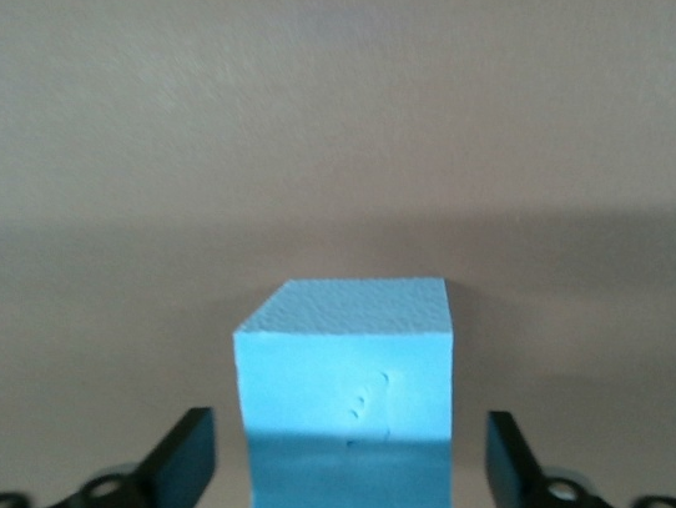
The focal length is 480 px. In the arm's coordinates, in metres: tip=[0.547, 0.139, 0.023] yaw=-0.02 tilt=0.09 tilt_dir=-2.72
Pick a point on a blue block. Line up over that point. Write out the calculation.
Blue block: pixel (343, 358)
Where the gripper would land: (355, 423)
Gap right in the image ≈ 0.001 m
Gap up in the image ≈ 0.036 m
Image right, in the arm's axes = (cos(yaw), sin(yaw)) = (cos(-0.02), sin(-0.02)) = (1.000, -0.020)
Image up, in the arm's axes = (-sin(yaw), cos(yaw)) = (0.020, 1.000)
Move = gap right · image right + gap up · image up = 0.001 · (1.000, -0.020) + 0.036 · (0.020, 1.000) = (0.002, 0.036) m
Goal = tip + move = (0.547, 0.139) + (0.002, 0.036) = (0.549, 0.175) m
Length of the move = √(0.002² + 0.036²) = 0.036 m
Lined up to begin with (within 0.02 m)? 0.036 ≥ 0.02, so no
